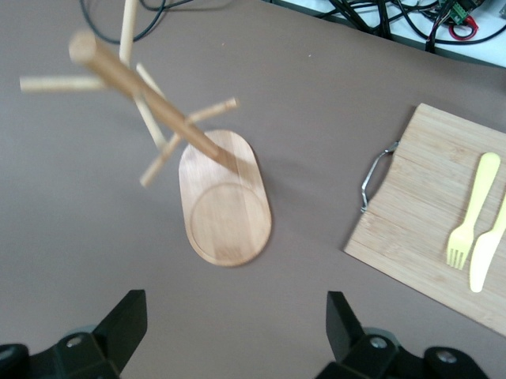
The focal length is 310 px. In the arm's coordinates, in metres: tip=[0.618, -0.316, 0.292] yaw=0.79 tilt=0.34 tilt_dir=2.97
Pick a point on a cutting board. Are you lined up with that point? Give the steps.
Cutting board: at (427, 213)
Where the gripper would land: (290, 272)
Offset right in the picture ≈ 0.189 m
Offset up in the picture ≈ 0.076 m
Picture right, in the arm's axes = (cos(yaw), sin(yaw)) = (cos(0.79), sin(0.79)) = (0.704, 0.710)
Picture up, in the arm's axes = (-sin(yaw), cos(yaw)) = (-0.710, 0.704)
Move = offset right * picture right + offset up * picture up = 0.189 * (0.704, 0.710) + 0.076 * (-0.710, 0.704) = (0.079, 0.188) m
Target = tip + move = (0.618, -0.316) + (0.079, 0.188) = (0.697, -0.128) m
Length of the move = sqrt(0.079^2 + 0.188^2) = 0.204 m
Lined up (within 0.02 m)? 0.204 >= 0.02, so no
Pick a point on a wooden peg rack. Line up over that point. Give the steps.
Wooden peg rack: at (225, 197)
Where the gripper would land: (290, 272)
Offset right in the picture ≈ -0.096 m
Offset up in the picture ≈ 0.115 m
Picture right, in the arm's axes = (cos(yaw), sin(yaw)) = (cos(0.79), sin(0.79)) = (0.704, 0.710)
Picture up, in the arm's axes = (-sin(yaw), cos(yaw)) = (-0.710, 0.704)
Move = offset right * picture right + offset up * picture up = -0.096 * (0.704, 0.710) + 0.115 * (-0.710, 0.704) = (-0.149, 0.013) m
Target = tip + move = (0.618, -0.316) + (-0.149, 0.013) = (0.469, -0.303) m
Length of the move = sqrt((-0.149)^2 + 0.013^2) = 0.150 m
Lined up to begin with (within 0.02 m)? 0.150 >= 0.02, so no
